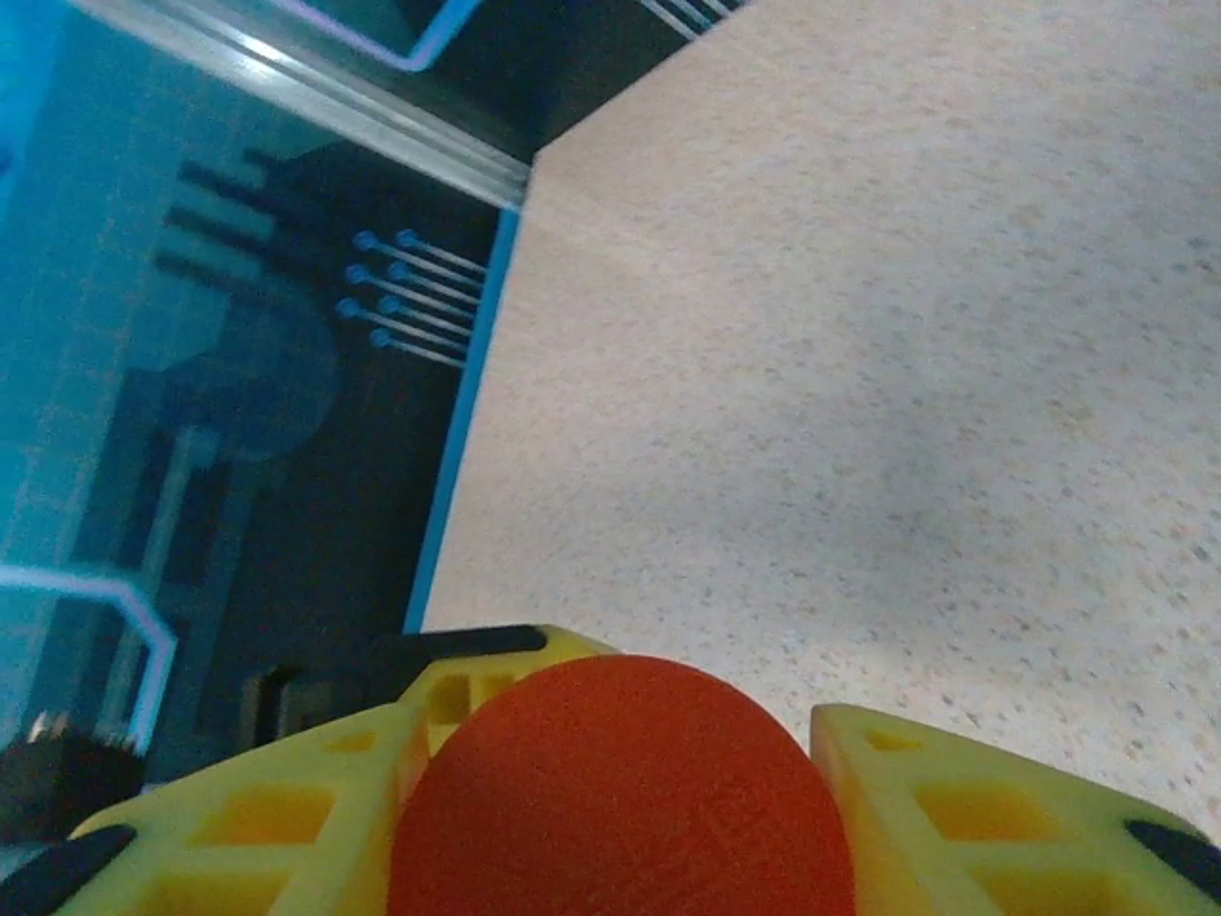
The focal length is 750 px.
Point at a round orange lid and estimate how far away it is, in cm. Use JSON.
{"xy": [620, 766], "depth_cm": 7.7}
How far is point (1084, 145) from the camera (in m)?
0.291
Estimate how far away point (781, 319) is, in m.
0.412
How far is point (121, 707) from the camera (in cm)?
65.2
